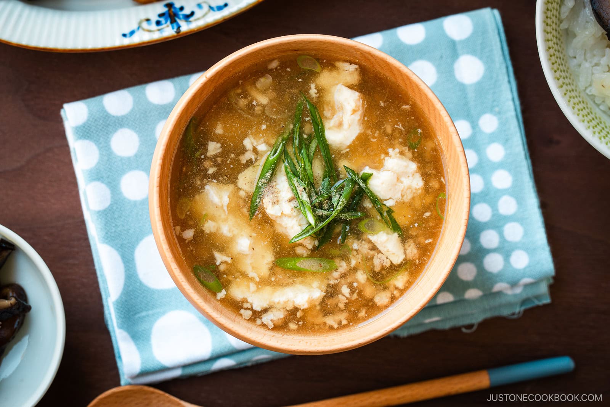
### Edge to edge, how wide is the wooden bowl at (x=227, y=80)? (in m) A rough figure will do. Answer in JSON.
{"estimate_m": 0.13}

### Which of the green onion garnish at (x=267, y=173) and the blue polka dot napkin at (x=471, y=283) is at the greater distance from the camera? Answer in JSON.
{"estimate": "blue polka dot napkin"}

### Width across the bowl rim at (x=312, y=341), please. (in m) A rough figure will do. Answer in JSON.
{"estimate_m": 0.12}

### Report the longest visible dimension of the tofu chunk at (x=277, y=295). (in m) A rough figure will do. Answer in JSON.
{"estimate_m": 0.04}

### Give the depth of the wooden bowl at (x=227, y=80) relative to the camera. (in m) A rough figure will do. Answer in JSON.
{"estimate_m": 0.28}

